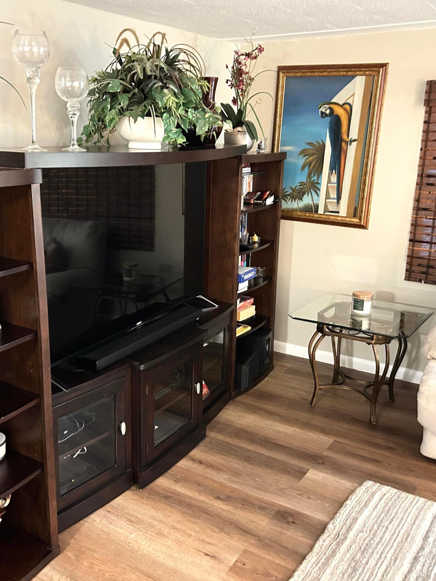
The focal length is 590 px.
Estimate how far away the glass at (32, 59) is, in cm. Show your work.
Edge pixels: (30, 30), (30, 151)
Actual size ~ 42.6 cm
Apparent size = 151 - 30 = 121 px
Distance from the camera = focal length * actual size / apparent size = 590 * 42.6 / 121 = 207.7 cm
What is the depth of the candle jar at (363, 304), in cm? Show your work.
Edge pixels: (362, 290), (362, 315)
Actual size ~ 15.0 cm
Apparent size = 315 - 290 = 25 px
Distance from the camera = focal length * actual size / apparent size = 590 * 15.0 / 25 = 354.0 cm
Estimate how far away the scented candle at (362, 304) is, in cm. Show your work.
Edge pixels: (362, 290), (362, 315)
Actual size ~ 14.9 cm
Apparent size = 315 - 290 = 25 px
Distance from the camera = focal length * actual size / apparent size = 590 * 14.9 / 25 = 351.6 cm
